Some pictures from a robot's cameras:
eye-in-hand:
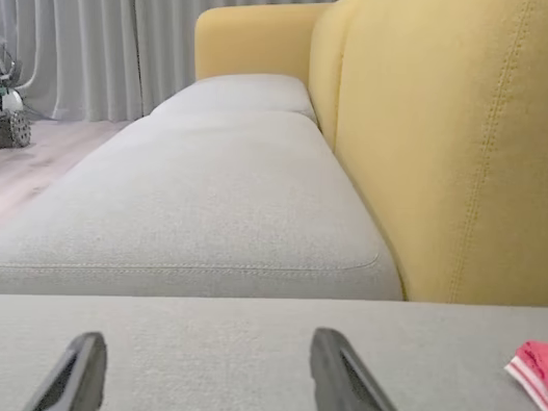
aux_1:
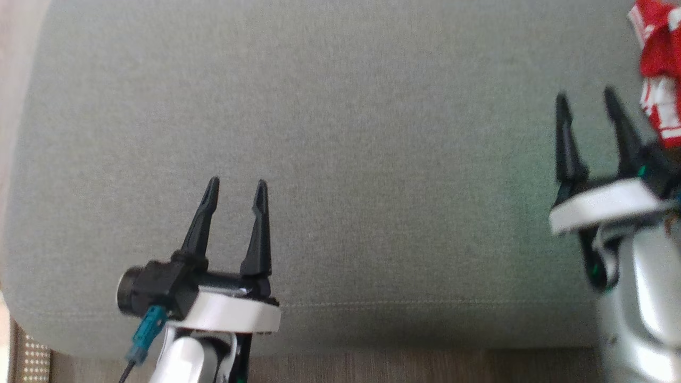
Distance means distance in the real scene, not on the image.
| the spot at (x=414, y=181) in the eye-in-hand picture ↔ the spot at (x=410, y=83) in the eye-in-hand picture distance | 149 mm |
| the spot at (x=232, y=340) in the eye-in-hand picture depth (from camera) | 362 mm |
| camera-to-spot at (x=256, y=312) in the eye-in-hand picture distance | 420 mm |
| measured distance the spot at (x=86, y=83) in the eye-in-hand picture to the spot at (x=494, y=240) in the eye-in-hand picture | 3819 mm |
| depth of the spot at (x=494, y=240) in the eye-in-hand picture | 553 mm |
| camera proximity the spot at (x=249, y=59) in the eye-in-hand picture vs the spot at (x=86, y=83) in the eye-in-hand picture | The spot at (x=249, y=59) in the eye-in-hand picture |
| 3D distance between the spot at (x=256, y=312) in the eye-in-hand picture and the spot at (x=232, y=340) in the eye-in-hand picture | 61 mm |
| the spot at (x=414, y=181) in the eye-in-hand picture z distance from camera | 678 mm |
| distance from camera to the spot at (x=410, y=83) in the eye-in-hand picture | 750 mm |
